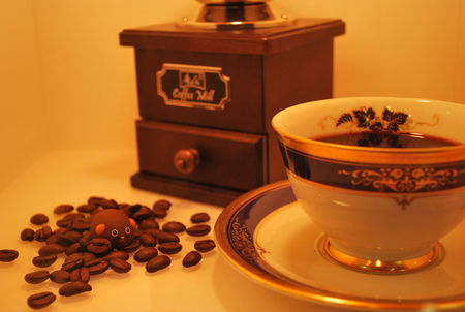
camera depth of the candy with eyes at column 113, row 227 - 416 millimetres
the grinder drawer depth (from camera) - 484 millimetres
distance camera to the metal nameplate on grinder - 476 millimetres
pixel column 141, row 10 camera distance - 588 millimetres
